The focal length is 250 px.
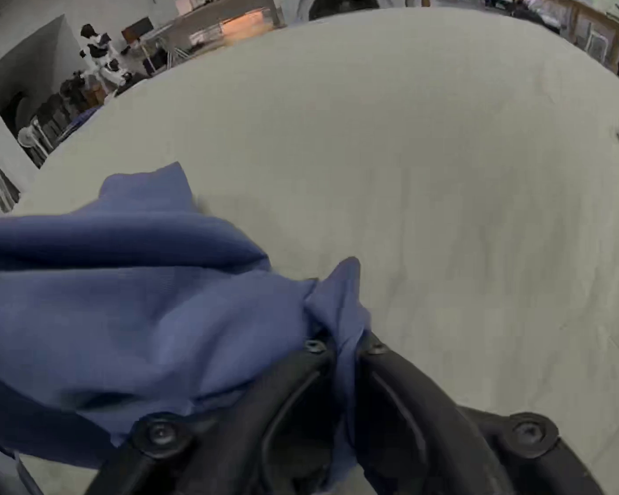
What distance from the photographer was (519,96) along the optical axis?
17.3 cm

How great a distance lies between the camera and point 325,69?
0.28 metres

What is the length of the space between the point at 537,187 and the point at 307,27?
0.66 metres

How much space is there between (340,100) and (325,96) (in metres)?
0.02

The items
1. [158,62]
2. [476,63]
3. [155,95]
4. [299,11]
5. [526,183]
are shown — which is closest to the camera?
[526,183]

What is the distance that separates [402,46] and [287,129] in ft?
0.86

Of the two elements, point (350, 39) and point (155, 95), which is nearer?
point (350, 39)

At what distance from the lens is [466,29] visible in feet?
1.00

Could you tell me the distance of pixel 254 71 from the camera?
1.129ft

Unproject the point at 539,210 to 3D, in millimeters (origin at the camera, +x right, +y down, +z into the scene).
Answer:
(159, -22, 124)

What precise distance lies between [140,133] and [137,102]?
308mm

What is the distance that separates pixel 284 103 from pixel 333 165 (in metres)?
0.13

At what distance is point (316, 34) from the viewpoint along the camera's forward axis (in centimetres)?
41.1

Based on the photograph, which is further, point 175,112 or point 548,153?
point 175,112

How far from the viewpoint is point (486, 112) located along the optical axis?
0.564 feet

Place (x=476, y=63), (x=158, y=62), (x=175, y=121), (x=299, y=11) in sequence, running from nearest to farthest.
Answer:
(x=476, y=63)
(x=175, y=121)
(x=299, y=11)
(x=158, y=62)

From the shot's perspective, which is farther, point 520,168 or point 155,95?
point 155,95

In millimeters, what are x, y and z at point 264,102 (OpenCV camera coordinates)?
(-60, -173, 268)

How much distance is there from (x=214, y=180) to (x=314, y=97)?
0.461 feet

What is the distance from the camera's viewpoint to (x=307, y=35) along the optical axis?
1.368 feet

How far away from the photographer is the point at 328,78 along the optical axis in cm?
26.2

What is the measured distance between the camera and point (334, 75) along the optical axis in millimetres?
264

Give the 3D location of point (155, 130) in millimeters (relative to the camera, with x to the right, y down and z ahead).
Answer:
(-254, -177, 328)
